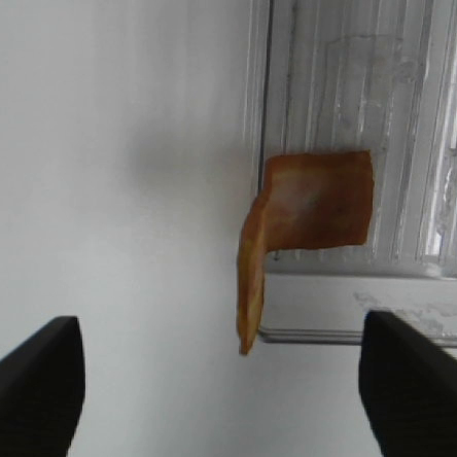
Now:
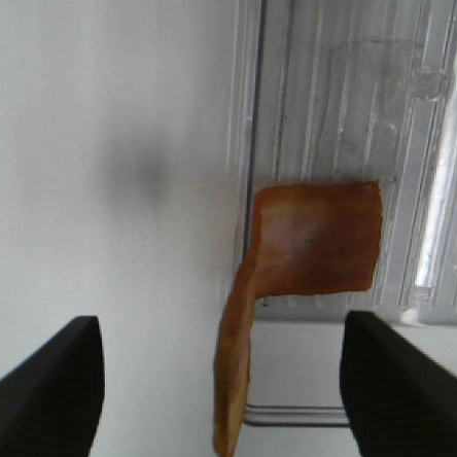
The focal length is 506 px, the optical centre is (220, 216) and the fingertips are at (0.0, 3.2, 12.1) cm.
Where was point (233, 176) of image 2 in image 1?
[248, 149]
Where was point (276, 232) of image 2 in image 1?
[284, 194]
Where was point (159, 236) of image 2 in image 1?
[186, 199]
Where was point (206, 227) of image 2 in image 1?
[226, 192]
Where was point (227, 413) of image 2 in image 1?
[247, 305]
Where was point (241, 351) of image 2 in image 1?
[257, 263]
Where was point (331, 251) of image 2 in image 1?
[332, 211]
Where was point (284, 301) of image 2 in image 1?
[292, 254]
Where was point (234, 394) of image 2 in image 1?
[252, 295]
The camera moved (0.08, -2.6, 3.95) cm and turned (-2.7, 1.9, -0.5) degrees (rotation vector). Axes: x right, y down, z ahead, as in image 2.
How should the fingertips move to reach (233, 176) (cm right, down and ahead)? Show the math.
Same point in image 1: (248, 149)
Lens distortion: small
Corrected for the turn = (248, 149) rotated by (2.7, -1.9, 0.5) degrees = (232, 125)
Disparity in y = 125 - 176 = -51 px
Pixels from centre = 125 - 216 = -91 px
Depth = (focal length · move down - pixels from centre · move ahead) / disparity = (506 · (-2.6) - (-91) · 3.95) / (-51) = (-1315.6 - (-359.45)) / (-51) = -956.15 / (-51) = 18.7 cm
Right of the camera = (x - centre x) · depth / focal length = (233 - 220) · 18.7 / 506 = 0.5 cm
Down from the camera = (y - centre y) · depth / focal length = (176 - 216) · 18.7 / 506 = -1.5 cm
From the fingertips = (right, down, depth) - fingertips = (0.5, -1.5, 18.7) - (0.0, 3.2, 12.1) = (0.5, -4.7, 6.6) cm
Between the fingers? no
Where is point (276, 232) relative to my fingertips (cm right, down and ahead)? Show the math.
Same point in image 1: (284, 194)
Lens distortion: small
Corrected for the turn = (284, 194) rotated by (2.7, -1.9, 0.5) degrees = (267, 171)
Disparity in y = 171 - 232 = -61 px
Pixels from centre = 171 - 216 = -45 px
Depth = (focal length · move down - pixels from centre · move ahead) / disparity = (506 · (-2.6) - (-45) · 3.95) / (-61) = (-1315.6 - (-177.75)) / (-61) = -1137.85 / (-61) = 18.7 cm
Right of the camera = (x - centre x) · depth / focal length = (276 - 220) · 18.7 / 506 = 2.1 cm
Down from the camera = (y - centre y) · depth / focal length = (232 - 216) · 18.7 / 506 = 0.6 cm
From the fingertips = (right, down, depth) - fingertips = (2.1, 0.6, 18.7) - (0.0, 3.2, 12.1) = (2.1, -2.6, 6.6) cm
Between the fingers? no
